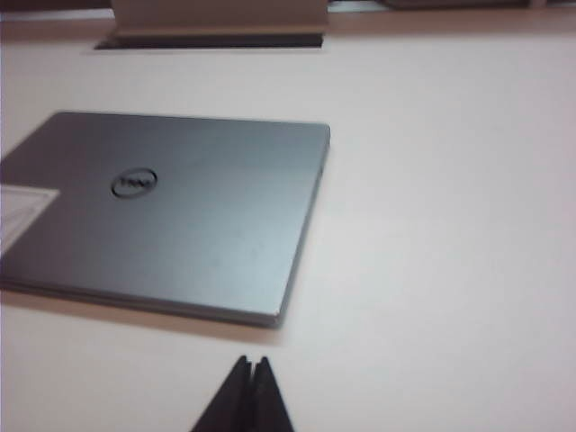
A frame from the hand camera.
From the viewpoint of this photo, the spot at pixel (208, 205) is 0.341 meters away.
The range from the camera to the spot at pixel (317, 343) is 0.265 meters.
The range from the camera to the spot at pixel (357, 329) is 0.270 meters.
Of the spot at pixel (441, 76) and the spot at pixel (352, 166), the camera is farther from the spot at pixel (441, 76).
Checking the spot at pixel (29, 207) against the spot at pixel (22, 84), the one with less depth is the spot at pixel (29, 207).
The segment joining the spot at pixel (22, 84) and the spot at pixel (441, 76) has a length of 0.578 meters.
